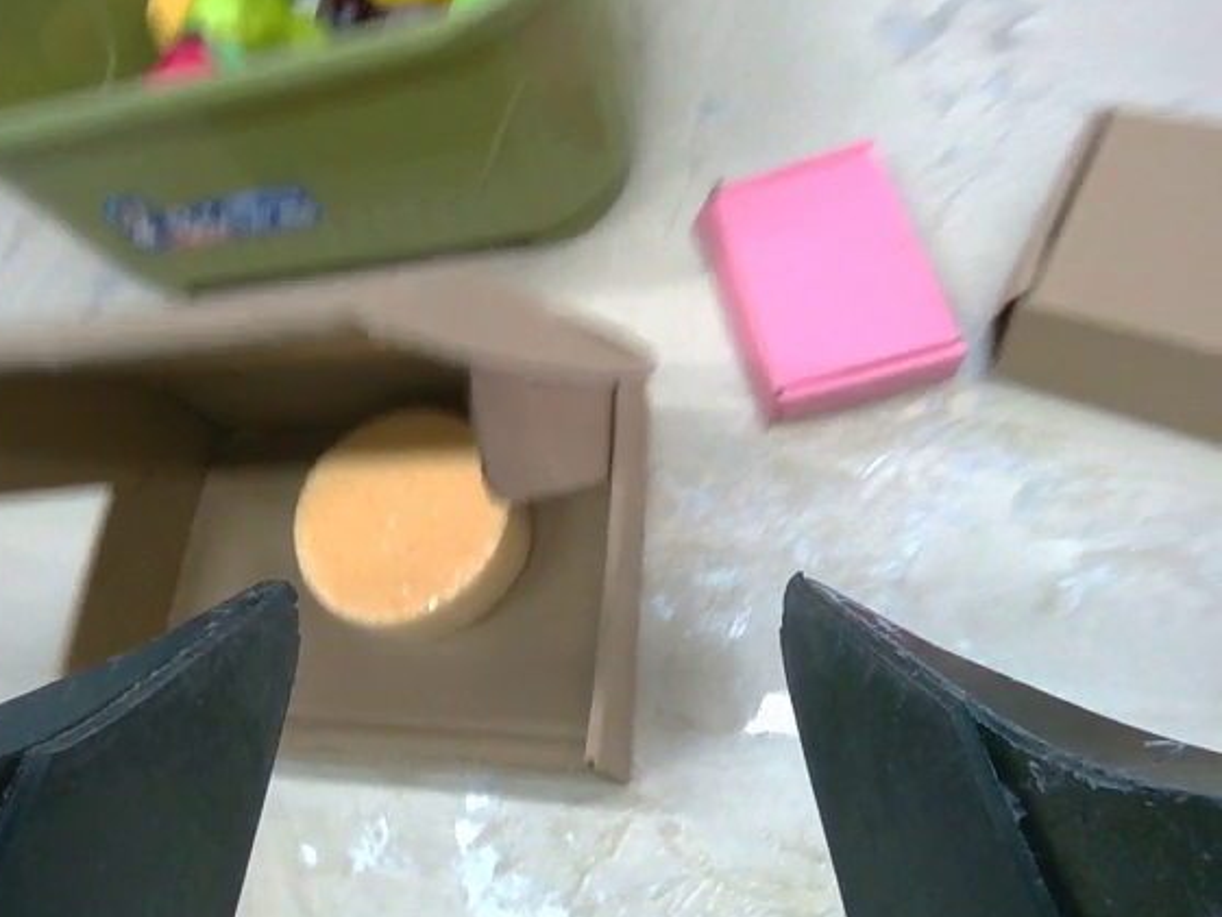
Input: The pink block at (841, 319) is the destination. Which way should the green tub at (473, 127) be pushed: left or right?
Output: Right.
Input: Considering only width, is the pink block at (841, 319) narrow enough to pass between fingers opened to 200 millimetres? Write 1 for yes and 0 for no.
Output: 1
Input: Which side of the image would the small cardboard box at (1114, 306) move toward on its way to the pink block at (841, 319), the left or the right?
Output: Left.
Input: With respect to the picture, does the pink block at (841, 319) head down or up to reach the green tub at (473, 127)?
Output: Up.
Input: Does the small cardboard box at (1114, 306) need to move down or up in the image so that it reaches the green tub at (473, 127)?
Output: Up.
